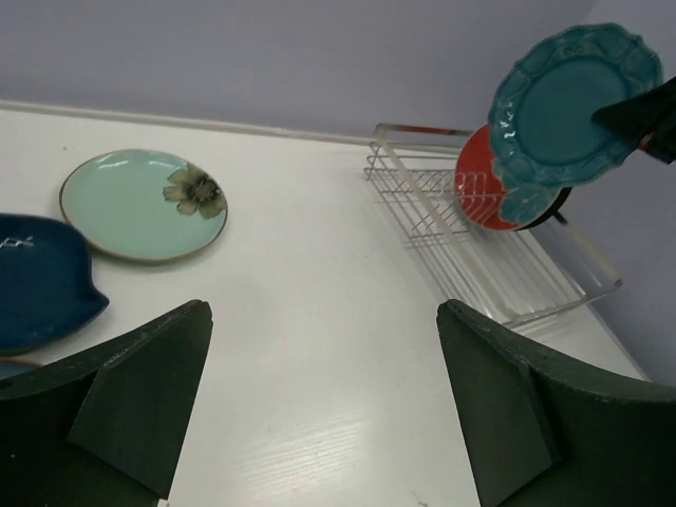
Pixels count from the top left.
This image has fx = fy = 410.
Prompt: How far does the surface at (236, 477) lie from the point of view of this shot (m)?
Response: 0.383 metres

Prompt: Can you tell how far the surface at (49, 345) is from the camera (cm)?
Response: 39.0 centimetres

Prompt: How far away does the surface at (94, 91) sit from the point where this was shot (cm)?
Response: 61.7 centimetres

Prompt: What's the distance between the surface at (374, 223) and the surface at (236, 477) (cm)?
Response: 44.1 centimetres

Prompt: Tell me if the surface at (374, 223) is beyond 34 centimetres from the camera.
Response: Yes

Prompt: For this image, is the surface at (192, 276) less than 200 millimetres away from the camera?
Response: No

